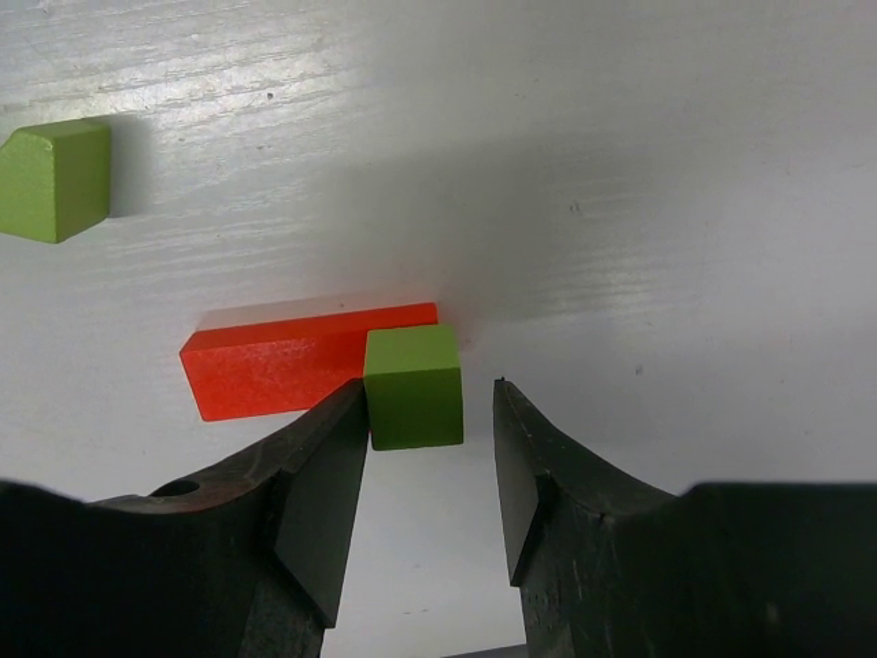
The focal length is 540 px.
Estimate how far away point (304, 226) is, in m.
0.15
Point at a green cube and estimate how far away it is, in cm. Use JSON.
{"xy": [413, 362], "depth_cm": 13.8}
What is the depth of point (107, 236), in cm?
15.1
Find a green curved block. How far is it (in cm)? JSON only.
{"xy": [52, 163], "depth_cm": 11.9}
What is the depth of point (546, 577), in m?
0.07
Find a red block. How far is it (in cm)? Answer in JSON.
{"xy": [263, 369], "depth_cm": 15.9}
